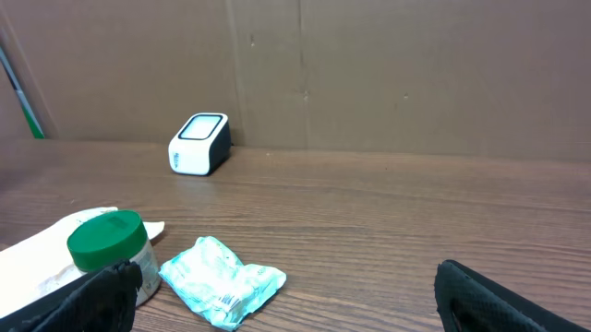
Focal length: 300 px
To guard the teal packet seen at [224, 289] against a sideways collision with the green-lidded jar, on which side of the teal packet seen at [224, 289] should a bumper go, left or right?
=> Left.
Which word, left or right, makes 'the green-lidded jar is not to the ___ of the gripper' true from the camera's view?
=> Right.
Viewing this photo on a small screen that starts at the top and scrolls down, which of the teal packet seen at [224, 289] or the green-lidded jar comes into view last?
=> The teal packet.
